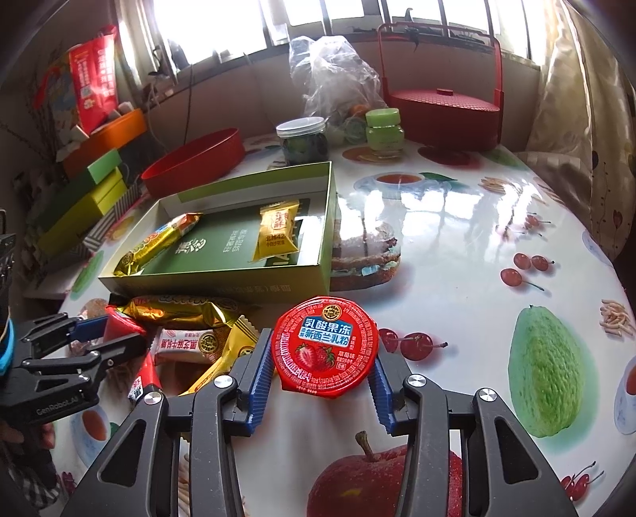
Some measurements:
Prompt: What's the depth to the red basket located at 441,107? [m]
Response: 0.269 m.

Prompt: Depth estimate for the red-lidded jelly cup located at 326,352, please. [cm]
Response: 9.7 cm.

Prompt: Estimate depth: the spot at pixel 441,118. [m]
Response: 0.282 m.

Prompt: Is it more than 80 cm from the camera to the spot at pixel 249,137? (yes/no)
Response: No.

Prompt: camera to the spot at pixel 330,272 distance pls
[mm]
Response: 173 mm.

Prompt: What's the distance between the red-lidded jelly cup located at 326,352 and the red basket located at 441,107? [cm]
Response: 37.2 cm.

